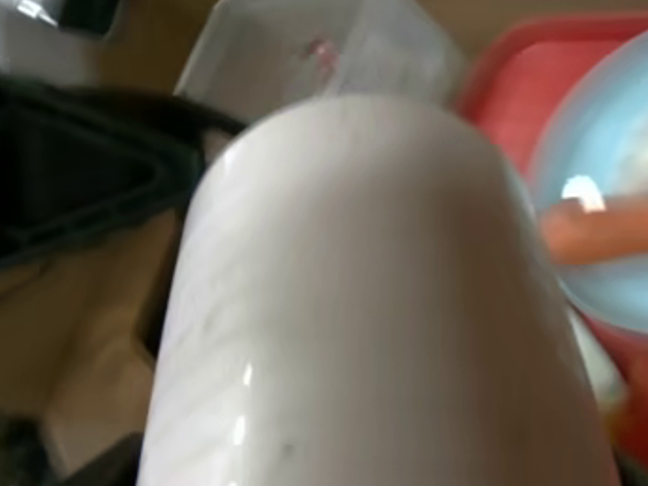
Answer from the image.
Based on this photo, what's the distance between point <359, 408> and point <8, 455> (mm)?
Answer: 2189
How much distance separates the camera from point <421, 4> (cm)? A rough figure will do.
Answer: 58
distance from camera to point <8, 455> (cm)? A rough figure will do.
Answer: 193
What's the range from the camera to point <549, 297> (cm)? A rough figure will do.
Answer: 9
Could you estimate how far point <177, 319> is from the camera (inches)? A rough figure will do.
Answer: 4
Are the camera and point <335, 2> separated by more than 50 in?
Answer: no
